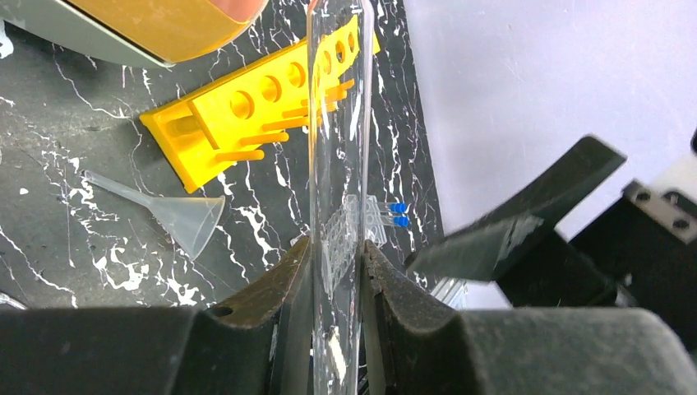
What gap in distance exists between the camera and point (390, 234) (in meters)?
0.585

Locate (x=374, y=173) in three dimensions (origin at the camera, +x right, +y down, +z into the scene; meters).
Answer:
(0.049, -0.043, 0.546)

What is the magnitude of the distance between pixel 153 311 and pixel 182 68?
344mm

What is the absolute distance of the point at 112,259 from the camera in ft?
0.945

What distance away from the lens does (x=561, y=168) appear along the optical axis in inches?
7.40

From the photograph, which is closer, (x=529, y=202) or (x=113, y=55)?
(x=529, y=202)

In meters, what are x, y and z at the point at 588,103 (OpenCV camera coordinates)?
(0.361, -0.143, 0.515)

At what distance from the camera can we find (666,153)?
0.486m

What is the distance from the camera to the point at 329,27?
0.317 ft

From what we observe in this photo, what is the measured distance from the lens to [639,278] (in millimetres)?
168

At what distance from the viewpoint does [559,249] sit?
0.642ft

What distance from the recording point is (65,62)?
10.25 inches

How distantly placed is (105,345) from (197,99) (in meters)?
0.241

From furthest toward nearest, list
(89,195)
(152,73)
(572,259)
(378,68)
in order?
1. (378,68)
2. (152,73)
3. (89,195)
4. (572,259)

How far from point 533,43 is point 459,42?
0.377ft

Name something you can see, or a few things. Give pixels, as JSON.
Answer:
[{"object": "clear glass tube", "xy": [337, 148]}]

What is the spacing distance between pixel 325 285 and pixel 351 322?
1.8 centimetres

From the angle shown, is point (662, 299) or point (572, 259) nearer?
point (662, 299)
